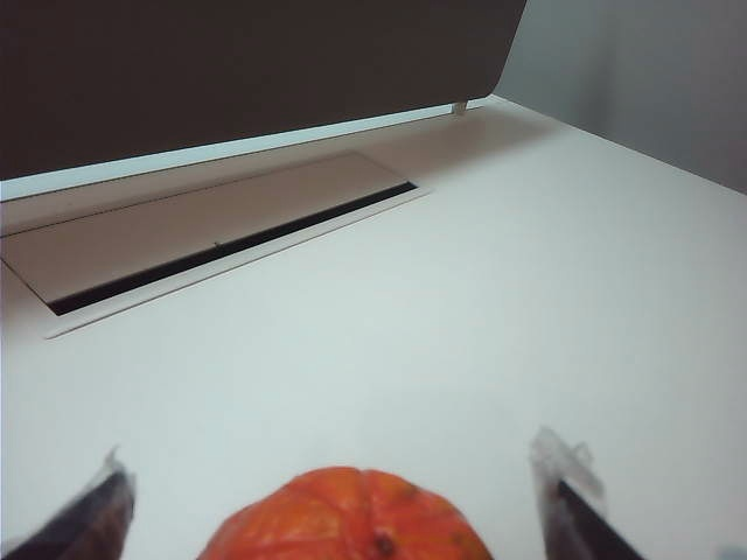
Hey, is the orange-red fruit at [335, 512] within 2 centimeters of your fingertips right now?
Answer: yes
